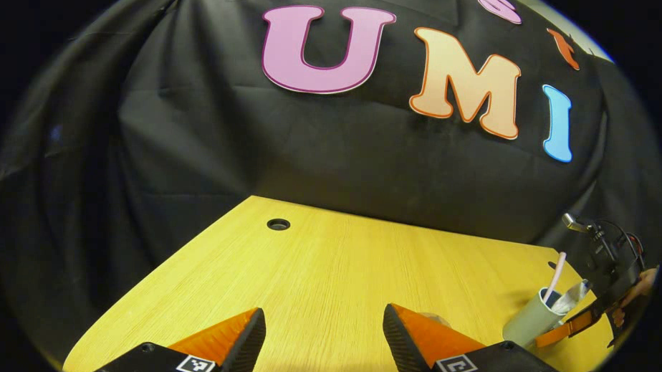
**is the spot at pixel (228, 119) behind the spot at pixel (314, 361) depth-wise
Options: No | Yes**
Yes

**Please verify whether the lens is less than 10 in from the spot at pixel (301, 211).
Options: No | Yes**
No

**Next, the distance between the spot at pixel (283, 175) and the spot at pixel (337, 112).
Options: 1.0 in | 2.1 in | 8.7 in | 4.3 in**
8.7 in

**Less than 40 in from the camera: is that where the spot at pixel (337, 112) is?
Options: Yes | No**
Yes

